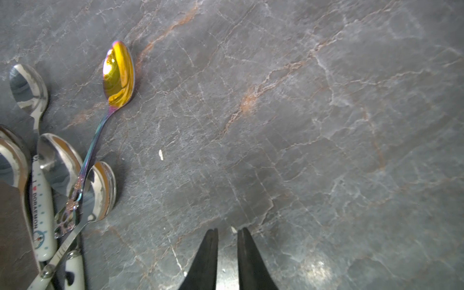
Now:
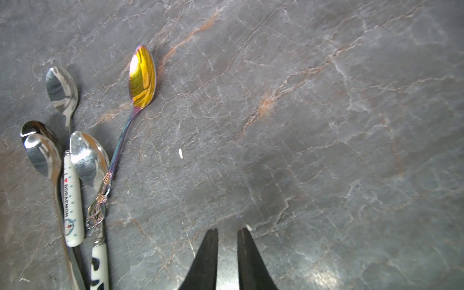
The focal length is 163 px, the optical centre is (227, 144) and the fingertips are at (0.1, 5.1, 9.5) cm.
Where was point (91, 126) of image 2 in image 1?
[63, 128]
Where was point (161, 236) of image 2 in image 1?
[141, 244]
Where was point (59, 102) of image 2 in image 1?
[26, 102]
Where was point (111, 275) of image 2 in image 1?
[88, 288]
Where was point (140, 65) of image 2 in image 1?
[117, 61]
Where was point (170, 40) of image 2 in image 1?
[147, 35]
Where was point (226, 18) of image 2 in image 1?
[206, 12]
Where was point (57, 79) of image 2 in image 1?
[23, 78]
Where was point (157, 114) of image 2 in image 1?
[135, 114]
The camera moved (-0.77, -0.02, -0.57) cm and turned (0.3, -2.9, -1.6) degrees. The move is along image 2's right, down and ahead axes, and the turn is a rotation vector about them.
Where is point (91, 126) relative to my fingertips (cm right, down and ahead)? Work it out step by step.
Match in image 1: (63, 128)
Lens distortion: small
With the camera's turn undone = (63, 128) rotated by (-0.3, 2.9, 1.6) degrees = (79, 125)
Parallax in x = 79 - 91 = -12 px
Pixels from centre = 79 - 227 = -148 px
Depth = (focal length · move right - pixels from centre · move ahead) / parallax = (163 · (-0.77) - (-148) · (-0.57)) / (-12) = (-125.51 - 84.36) / (-12) = -209.87 / (-12) = 17.5 cm
Right of the camera ≈ -14.7 cm
Down from the camera ≈ -1.8 cm
From the fingertips = (right, down, depth) - fingertips = (-14.7, -1.8, 17.5) - (0.1, 5.1, 9.5) = (-14.8, -6.9, 8.0) cm
Between the fingers? no
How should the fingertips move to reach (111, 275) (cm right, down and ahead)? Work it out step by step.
Match in image 1: (88, 288)
Lens distortion: small
With the camera's turn undone = (88, 288) rotated by (-0.3, 2.9, 1.6) degrees = (97, 280)
Parallax in x = 97 - 111 = -14 px
Pixels from centre = 97 - 227 = -130 px
Depth = (focal length · move right - pixels from centre · move ahead) / parallax = (163 · (-0.77) - (-130) · (-0.57)) / (-14) = (-125.51 - 74.1) / (-14) = -199.61 / (-14) = 14.3 cm
Right of the camera ≈ -10.2 cm
Down from the camera ≈ 10.8 cm
From the fingertips = (right, down, depth) - fingertips = (-10.2, 10.8, 14.3) - (0.1, 5.1, 9.5) = (-10.3, 5.7, 4.8) cm
Between the fingers? no
